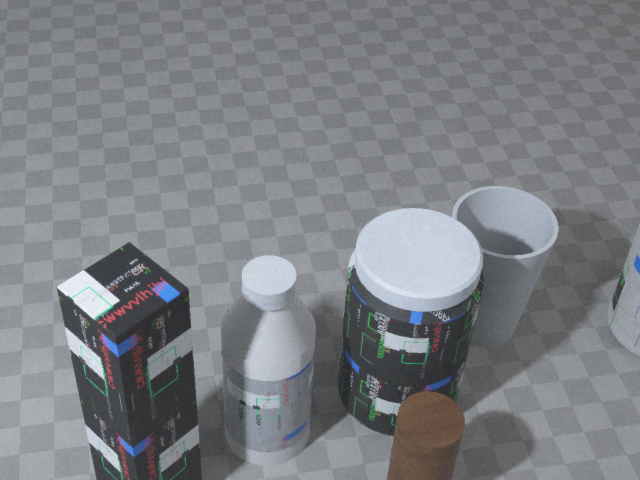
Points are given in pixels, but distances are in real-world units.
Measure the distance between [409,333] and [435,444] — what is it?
0.064m

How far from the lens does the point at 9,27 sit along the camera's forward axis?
3.178 feet

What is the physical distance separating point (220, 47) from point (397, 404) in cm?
47.2

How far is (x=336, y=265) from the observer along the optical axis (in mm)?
755

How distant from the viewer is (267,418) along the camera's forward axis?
1.937 ft

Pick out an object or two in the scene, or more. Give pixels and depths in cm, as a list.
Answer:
- jar (407,312): 56.2 cm
- cup (506,234): 69.5 cm

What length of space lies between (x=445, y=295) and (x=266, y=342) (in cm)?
10.3

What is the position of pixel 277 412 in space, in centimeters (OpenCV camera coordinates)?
(-2.5, 10.2, 58.8)

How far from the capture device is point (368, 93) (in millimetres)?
917

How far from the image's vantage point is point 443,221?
1.950ft

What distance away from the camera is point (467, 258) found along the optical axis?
573 millimetres

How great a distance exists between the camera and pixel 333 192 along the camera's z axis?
2.675ft

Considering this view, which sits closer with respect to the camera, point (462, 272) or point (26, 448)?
point (462, 272)

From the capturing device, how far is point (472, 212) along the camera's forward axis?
68.0 cm

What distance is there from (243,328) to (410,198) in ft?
0.978

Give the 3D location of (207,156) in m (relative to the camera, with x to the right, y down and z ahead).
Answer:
(-0.096, -0.071, 0.841)

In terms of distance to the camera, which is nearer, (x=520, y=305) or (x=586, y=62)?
(x=520, y=305)

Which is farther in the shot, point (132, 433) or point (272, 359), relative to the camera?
point (272, 359)
